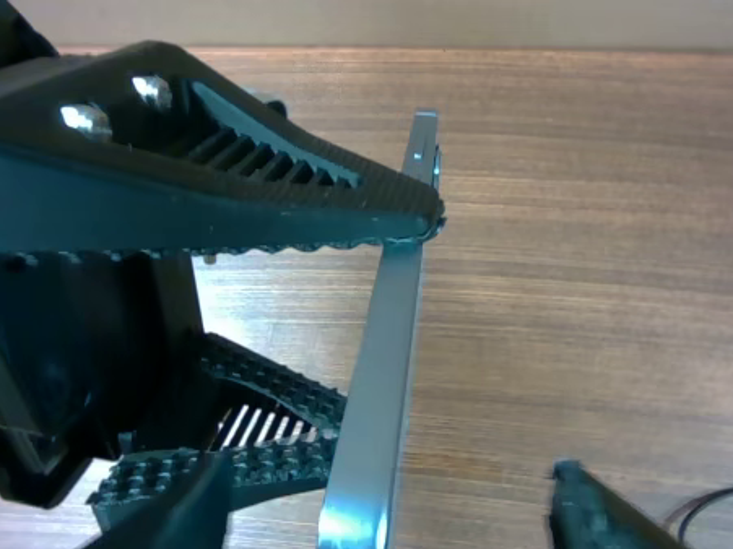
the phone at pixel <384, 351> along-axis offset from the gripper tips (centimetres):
1
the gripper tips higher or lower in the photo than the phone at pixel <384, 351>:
lower
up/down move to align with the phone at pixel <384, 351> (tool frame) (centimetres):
up 2
